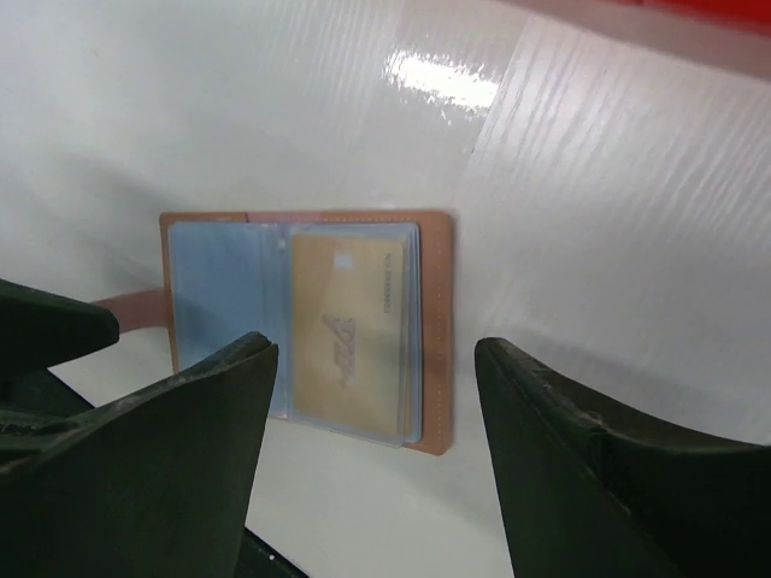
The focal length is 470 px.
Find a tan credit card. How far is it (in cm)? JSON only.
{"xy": [346, 277], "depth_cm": 20.5}
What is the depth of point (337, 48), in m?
0.20
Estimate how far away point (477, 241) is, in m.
0.18
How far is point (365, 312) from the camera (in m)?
0.20
